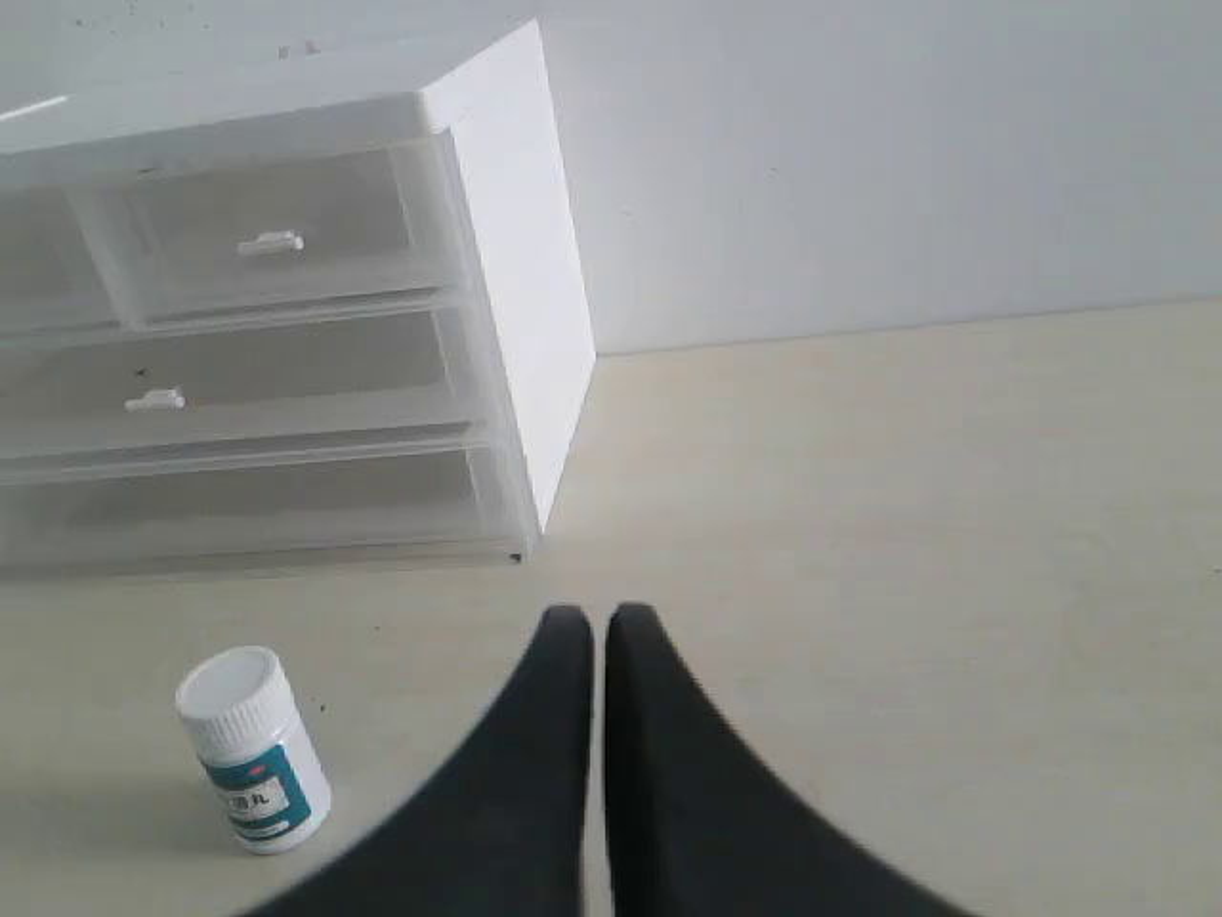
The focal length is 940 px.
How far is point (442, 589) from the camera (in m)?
0.485
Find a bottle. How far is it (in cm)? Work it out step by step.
Location: (254, 751)
Edges: (215, 656), (297, 843)
Size in pixels = sqrt((297 - 215)^2 + (843 - 656)^2) = 204 px
True size ≈ 7.7 cm
Depth = focal length * true size / size in pixels = 940 * 7.7 / 204 = 35.5 cm
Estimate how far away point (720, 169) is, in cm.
63.0
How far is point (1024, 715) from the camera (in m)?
0.353
